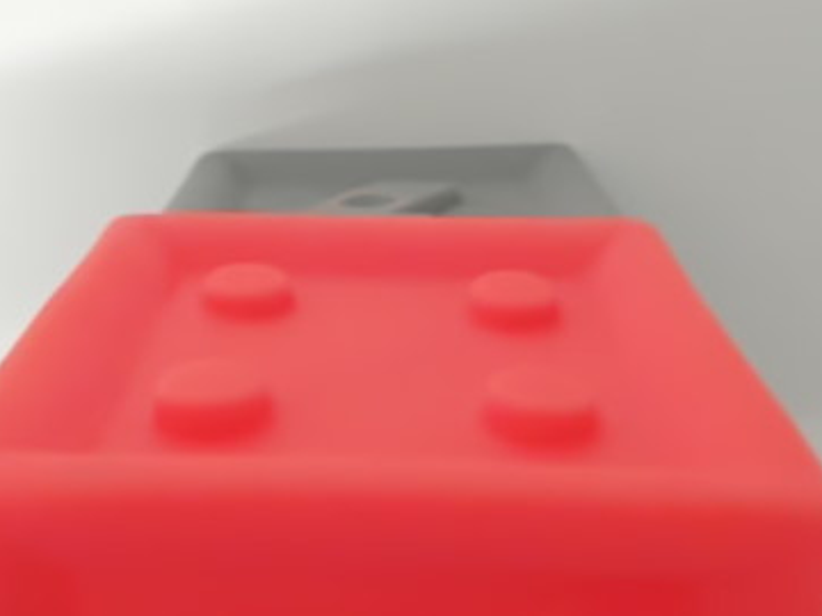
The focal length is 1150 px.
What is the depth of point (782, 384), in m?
0.174
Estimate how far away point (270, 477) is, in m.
0.068
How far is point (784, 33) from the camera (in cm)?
15.9
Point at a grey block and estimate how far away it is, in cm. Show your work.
Location: (510, 179)
Edge pixels: (186, 180), (594, 180)
Apparent span = 594 - 186 = 408 px
Actual span: about 5.5 cm
Depth = focal length * actual span / apparent span = 1150 * 5.5 / 408 = 15.5 cm
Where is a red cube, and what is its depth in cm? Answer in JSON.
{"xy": [323, 503], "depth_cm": 6.7}
